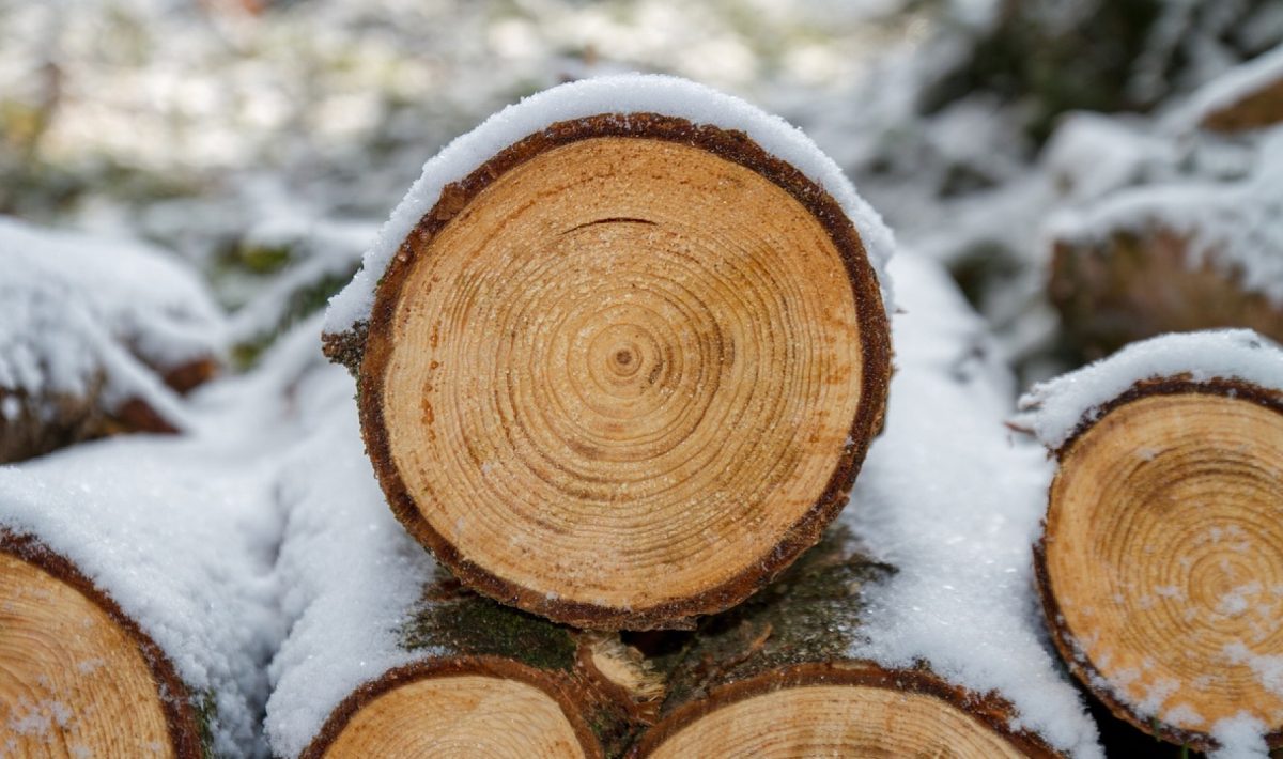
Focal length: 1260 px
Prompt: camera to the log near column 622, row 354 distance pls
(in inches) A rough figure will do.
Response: 20 inches

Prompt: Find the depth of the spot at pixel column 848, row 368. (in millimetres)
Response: 499 millimetres

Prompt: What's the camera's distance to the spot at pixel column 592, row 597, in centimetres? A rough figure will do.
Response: 51 centimetres

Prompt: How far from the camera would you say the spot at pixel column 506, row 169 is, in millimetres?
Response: 488 millimetres

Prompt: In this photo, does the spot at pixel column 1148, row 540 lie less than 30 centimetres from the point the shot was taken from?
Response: no

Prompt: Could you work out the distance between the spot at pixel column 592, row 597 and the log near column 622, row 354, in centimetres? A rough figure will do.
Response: 10 centimetres

